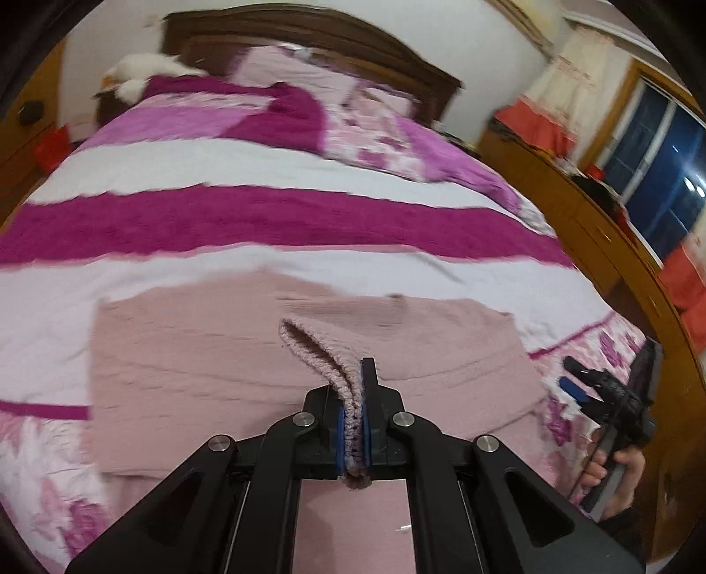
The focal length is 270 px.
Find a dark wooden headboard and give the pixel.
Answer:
(308, 35)

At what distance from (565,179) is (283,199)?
184.7 cm

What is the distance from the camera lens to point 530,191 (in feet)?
5.034

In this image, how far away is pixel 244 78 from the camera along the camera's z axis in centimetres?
100.2

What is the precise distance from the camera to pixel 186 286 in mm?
246

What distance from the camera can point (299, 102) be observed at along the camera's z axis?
0.782 meters

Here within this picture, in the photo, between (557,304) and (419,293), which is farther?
(557,304)

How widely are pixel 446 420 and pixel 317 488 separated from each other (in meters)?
0.131

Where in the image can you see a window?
[662,176]

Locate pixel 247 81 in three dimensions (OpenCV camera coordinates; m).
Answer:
(-0.549, -1.118, 1.013)

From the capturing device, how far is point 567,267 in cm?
60.6

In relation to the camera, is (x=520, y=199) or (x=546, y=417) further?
(x=520, y=199)

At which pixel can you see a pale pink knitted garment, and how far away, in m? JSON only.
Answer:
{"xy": [212, 361], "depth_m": 0.209}

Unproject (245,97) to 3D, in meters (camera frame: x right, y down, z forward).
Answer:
(-0.468, -0.870, 0.889)

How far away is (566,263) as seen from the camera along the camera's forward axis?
62.4cm

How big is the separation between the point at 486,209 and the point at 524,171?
1.493m

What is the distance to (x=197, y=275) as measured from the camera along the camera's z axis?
0.260 metres

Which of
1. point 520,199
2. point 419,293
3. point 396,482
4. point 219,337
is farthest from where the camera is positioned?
point 520,199

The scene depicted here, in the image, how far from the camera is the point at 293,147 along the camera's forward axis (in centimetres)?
55.6

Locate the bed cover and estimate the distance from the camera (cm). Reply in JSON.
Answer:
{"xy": [264, 217], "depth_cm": 36.0}

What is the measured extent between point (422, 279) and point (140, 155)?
0.632 meters
